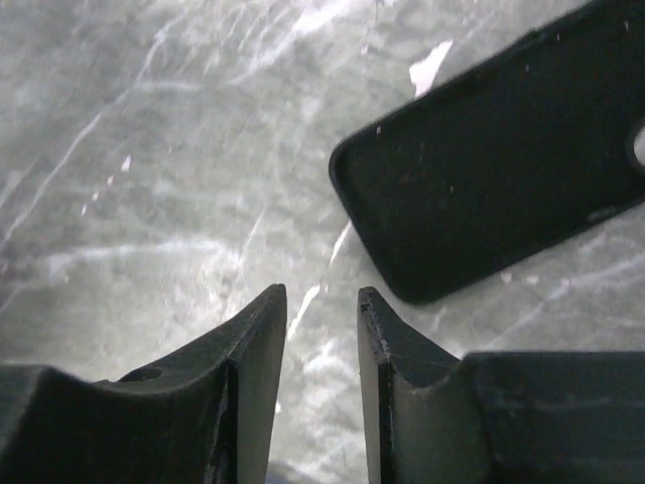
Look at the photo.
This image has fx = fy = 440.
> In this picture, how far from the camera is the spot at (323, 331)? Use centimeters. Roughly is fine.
20 centimetres
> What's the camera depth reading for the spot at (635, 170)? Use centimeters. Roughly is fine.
17 centimetres
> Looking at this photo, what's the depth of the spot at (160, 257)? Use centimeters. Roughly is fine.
20 centimetres
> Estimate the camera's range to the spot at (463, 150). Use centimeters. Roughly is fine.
17 centimetres
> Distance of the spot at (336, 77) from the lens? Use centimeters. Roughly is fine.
18 centimetres
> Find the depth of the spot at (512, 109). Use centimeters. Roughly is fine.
17 centimetres
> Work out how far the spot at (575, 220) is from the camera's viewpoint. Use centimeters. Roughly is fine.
17 centimetres
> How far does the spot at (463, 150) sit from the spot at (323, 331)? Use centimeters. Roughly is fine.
10 centimetres
